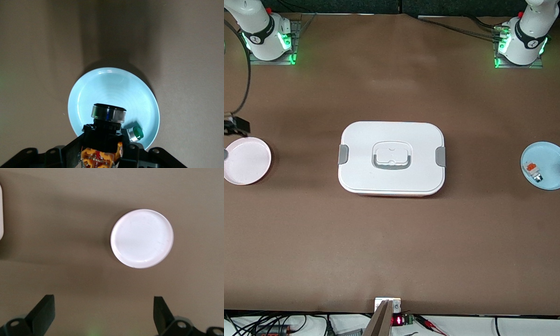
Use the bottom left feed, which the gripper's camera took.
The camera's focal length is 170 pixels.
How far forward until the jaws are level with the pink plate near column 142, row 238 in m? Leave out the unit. 0.355
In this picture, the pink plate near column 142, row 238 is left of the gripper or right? right
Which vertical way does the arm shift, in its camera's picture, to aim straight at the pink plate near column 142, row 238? up
